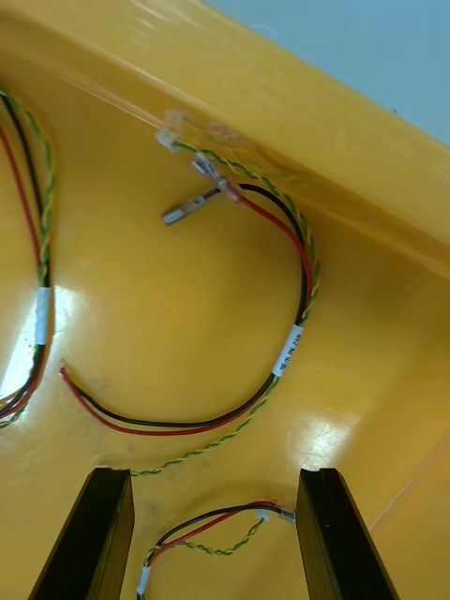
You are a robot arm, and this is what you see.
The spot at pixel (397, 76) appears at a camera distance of 12.6 cm.
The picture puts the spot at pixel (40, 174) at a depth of 13.0 cm.
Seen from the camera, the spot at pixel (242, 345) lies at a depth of 15.5 cm.
